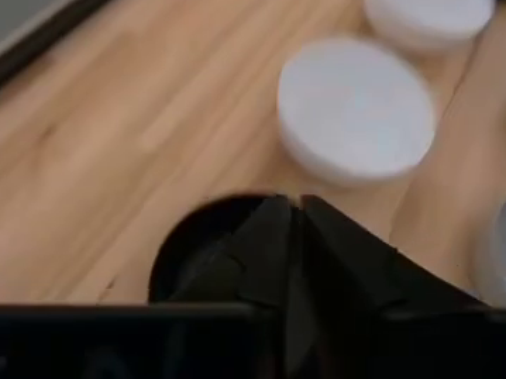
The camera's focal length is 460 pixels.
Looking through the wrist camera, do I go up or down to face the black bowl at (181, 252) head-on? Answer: down
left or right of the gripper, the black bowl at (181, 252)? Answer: left
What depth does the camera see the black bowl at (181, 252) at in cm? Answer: 36.2 centimetres
